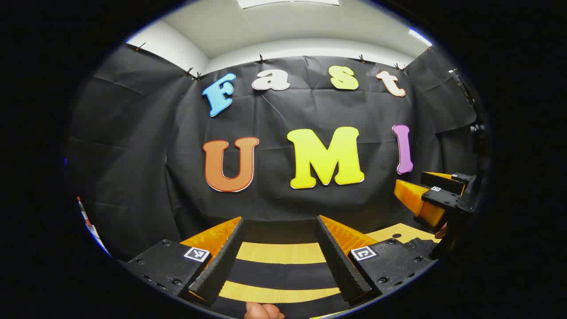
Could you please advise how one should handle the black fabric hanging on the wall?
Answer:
Gently, without pulling it down.
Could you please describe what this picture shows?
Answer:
A fisheye view shows a gripper's two orange and black fingers over a yellow and black striped surface, with colourful letters spelling "Fast UMI" on a black backdrop and another gripper at the right.
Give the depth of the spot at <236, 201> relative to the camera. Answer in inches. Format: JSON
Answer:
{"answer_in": 22.9}
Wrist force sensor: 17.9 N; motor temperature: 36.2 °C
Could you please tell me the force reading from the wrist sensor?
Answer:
The wrist force sensor reads 17.9 N.
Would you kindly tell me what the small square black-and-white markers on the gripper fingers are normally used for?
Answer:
They are normally used to let a camera track the position of the fingers.
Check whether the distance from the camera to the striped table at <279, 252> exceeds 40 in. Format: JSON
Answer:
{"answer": false}
